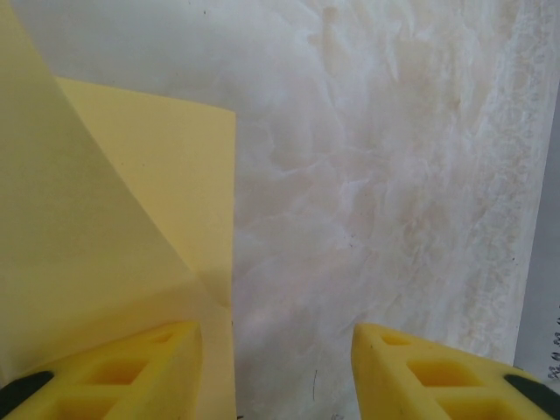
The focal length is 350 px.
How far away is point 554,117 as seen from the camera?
1.557 feet

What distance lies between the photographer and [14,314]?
0.206ft

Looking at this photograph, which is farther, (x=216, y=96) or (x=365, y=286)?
(x=365, y=286)

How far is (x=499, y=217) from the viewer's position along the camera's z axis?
1.092ft

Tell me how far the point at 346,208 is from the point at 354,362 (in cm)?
6.7

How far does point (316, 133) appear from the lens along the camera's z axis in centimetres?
12.3

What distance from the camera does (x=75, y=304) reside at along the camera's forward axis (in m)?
0.069

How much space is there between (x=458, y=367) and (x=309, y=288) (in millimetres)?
69

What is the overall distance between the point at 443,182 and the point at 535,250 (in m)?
0.431

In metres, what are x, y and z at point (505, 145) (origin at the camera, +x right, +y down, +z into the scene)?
(0.212, -0.062, 0.312)

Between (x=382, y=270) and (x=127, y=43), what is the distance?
14.8cm

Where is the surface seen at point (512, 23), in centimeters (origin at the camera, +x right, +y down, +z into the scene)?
(19.2, -15.3, 27.4)

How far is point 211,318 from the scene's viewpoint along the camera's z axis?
0.097 meters

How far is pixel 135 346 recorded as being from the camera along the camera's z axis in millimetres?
75

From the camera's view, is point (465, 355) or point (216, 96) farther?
point (216, 96)

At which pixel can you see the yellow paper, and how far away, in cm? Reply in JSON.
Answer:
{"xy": [140, 165], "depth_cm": 7.6}

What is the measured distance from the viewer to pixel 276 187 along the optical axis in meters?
0.112

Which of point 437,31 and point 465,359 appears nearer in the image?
point 465,359
